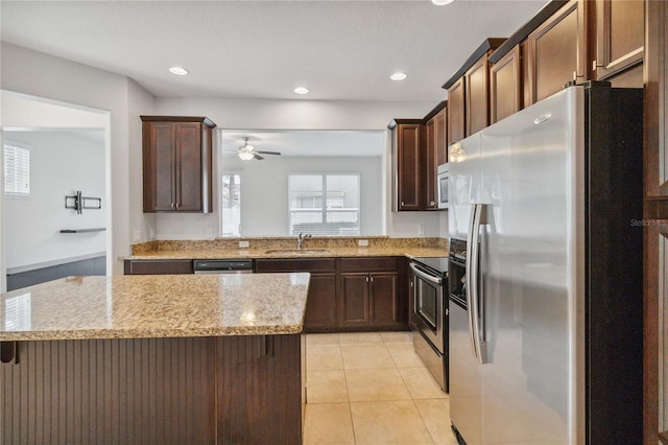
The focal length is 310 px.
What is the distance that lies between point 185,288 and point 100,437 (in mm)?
722

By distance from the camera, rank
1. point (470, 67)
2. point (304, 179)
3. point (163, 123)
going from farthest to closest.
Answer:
point (304, 179)
point (163, 123)
point (470, 67)

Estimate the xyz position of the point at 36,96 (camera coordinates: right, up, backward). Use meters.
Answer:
(-2.64, 1.11, -2.79)

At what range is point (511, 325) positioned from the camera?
4.26 ft

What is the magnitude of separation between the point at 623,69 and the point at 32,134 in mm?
6840

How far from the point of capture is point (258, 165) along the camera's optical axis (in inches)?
283

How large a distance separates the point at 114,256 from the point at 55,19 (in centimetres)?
208

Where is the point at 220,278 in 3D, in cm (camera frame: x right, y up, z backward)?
(-76, -37, -210)

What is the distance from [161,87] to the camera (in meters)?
3.56

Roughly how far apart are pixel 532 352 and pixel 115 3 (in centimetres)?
315

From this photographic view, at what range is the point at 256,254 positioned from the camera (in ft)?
11.7

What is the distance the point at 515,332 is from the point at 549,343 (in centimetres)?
17

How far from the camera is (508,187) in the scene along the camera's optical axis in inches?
51.3

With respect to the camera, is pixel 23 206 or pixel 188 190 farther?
pixel 23 206

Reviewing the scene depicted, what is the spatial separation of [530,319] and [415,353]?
6.79ft

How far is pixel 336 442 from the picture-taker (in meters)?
1.90

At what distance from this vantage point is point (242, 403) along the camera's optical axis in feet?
4.46

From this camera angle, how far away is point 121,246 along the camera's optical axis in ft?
10.9

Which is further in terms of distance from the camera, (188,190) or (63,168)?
(63,168)

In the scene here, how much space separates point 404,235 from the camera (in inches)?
162

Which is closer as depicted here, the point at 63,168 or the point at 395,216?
the point at 395,216

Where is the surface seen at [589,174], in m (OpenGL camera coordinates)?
(0.83, 0.15, -1.03)

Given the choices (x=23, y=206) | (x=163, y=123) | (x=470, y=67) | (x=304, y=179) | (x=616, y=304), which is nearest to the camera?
(x=616, y=304)
